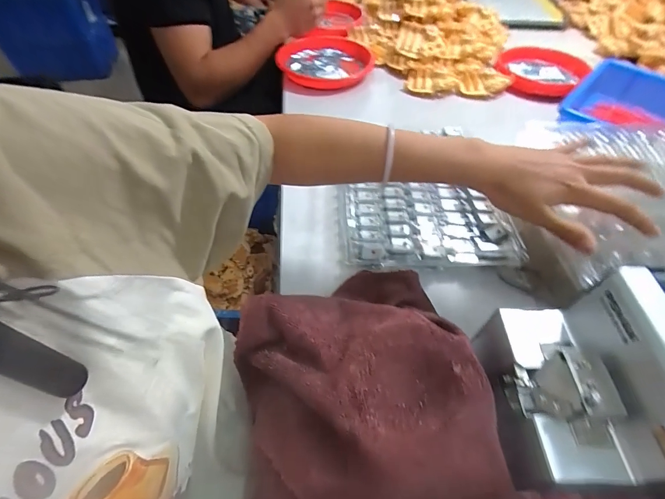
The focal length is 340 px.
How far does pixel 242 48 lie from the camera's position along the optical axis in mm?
726

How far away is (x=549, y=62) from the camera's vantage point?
0.752m

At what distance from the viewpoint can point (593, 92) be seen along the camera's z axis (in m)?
0.697

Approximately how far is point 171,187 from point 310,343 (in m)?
0.169

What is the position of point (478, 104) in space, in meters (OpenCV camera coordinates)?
(0.300, -0.299, 0.697)

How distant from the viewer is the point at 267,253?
1.040 metres

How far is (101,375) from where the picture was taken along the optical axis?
0.638 ft

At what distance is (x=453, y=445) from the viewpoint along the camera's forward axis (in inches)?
9.71

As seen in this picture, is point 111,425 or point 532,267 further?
point 532,267

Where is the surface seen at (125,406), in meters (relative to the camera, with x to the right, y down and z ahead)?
(-0.128, 0.097, 0.209)

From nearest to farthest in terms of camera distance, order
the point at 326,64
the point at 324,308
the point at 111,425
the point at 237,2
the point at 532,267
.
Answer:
the point at 111,425
the point at 324,308
the point at 532,267
the point at 326,64
the point at 237,2

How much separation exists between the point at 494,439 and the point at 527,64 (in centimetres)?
81.7

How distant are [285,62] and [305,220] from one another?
19.93 inches

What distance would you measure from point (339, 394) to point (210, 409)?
155mm

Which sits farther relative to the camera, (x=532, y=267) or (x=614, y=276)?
(x=532, y=267)

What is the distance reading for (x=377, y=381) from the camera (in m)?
0.276

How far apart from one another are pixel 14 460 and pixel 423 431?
0.797ft

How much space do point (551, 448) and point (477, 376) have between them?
0.063 metres

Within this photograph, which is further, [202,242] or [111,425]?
[202,242]

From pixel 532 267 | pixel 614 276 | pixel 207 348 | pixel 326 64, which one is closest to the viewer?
pixel 614 276

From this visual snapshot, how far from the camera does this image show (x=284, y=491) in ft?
0.872

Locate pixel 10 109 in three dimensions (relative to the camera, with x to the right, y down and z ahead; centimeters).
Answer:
(-15.5, -6.7, 16.2)

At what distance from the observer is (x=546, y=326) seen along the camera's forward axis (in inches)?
11.28
